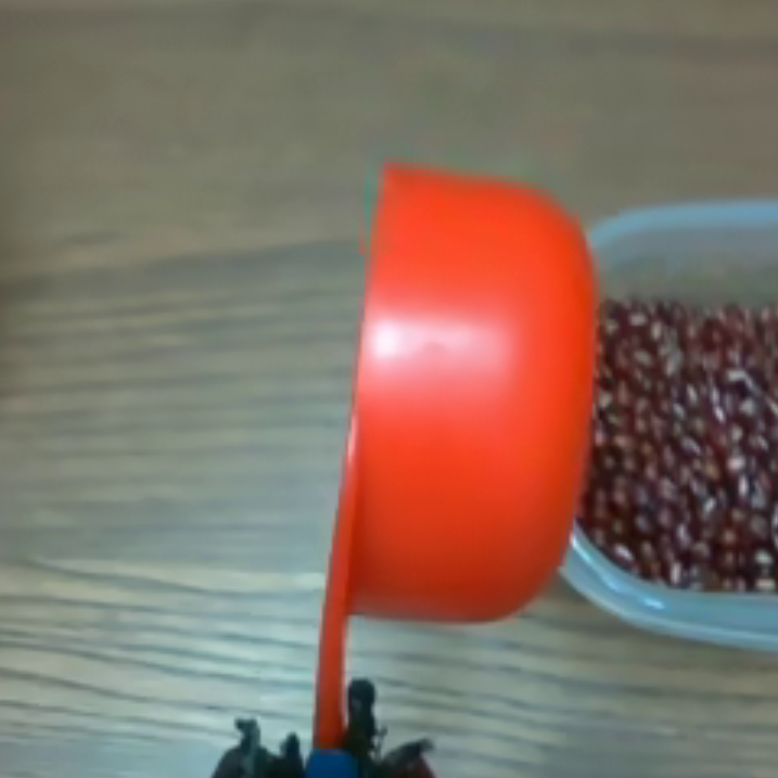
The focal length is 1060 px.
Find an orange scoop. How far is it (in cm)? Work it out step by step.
Location: (476, 340)
Endpoints: (347, 455), (576, 484)
Apparent span = sqrt((576 - 347)^2 + (484 - 455)^2) = 231 px
Actual span: about 2.8 cm
Depth = focal length * actual span / apparent span = 1060 * 2.8 / 231 = 12.8 cm
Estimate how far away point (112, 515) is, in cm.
34.7
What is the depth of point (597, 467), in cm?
29.7
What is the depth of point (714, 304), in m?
0.325
